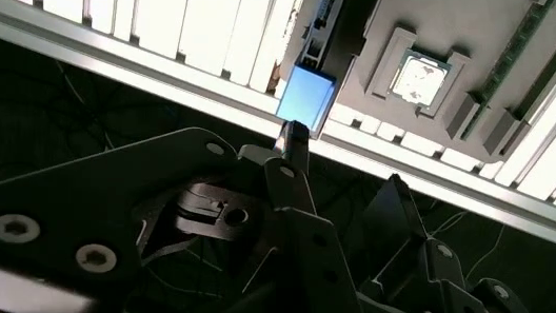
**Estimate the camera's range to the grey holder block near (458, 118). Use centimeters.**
33.5 centimeters

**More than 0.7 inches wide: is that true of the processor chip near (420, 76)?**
Yes

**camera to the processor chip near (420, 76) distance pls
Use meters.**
0.321 meters

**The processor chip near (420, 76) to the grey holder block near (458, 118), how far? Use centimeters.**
4.8 centimeters

